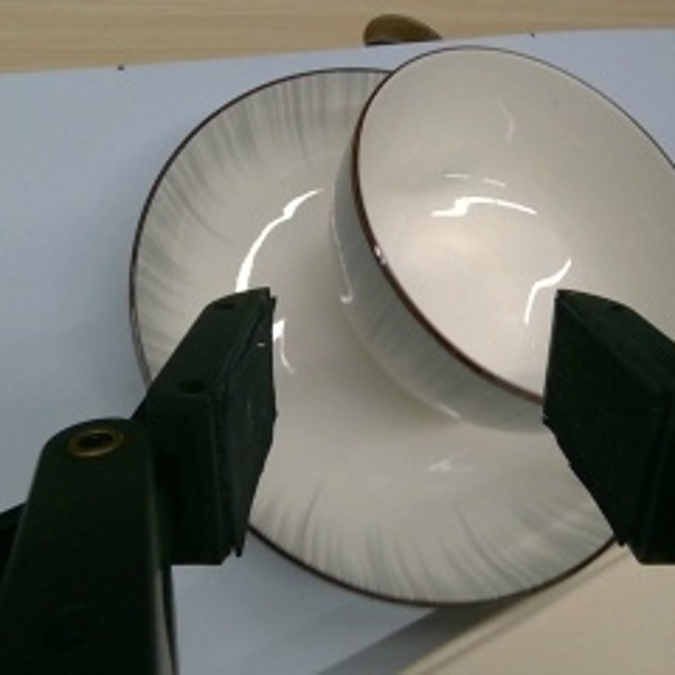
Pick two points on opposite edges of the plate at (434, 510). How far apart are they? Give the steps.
Actual size ≈ 16.0 cm
Opposite edges: (211, 117), (451, 604)
Size in pixels = √((451 - 211)² + (604 - 117)²) = 543 px
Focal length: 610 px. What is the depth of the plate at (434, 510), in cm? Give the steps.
Depth = focal length · actual size / size in pixels = 610 · 16.0 / 543 = 18.0 cm
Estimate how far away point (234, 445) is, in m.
0.08
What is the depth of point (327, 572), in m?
0.15
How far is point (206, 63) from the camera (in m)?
0.24
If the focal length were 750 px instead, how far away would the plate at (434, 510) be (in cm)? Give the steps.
Depth = focal length · actual size / size in pixels = 750 · 16.0 / 543 = 22.1 cm
